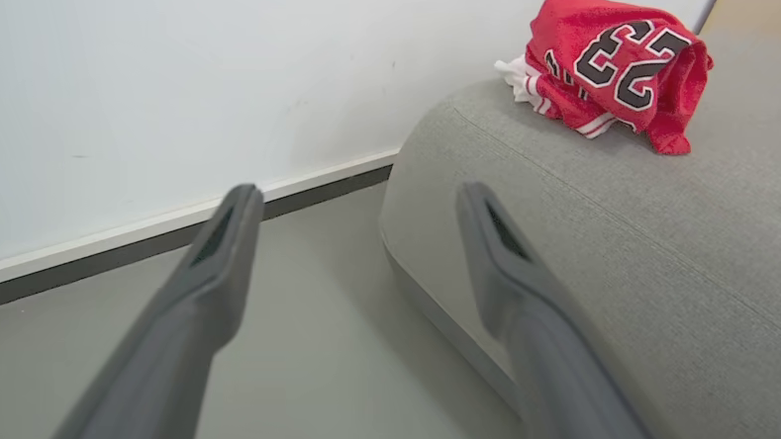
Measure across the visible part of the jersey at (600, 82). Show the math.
Real size ~ 13.3 cm
Endpoints: (589, 138), (618, 2)
Size in the image = sqrt((618 - 589)**2 + (138 - 2)**2) = 139 px
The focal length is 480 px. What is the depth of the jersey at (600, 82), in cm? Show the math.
Depth = focal length * real size / size in the image = 480 * 13.3 / 139 = 45.9 cm
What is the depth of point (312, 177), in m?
0.822
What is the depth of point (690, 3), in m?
1.347
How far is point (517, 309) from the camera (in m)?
0.076
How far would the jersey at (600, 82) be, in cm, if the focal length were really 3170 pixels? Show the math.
Depth = focal length * real size / size in the image = 3170 * 13.3 / 139 = 303.3 cm
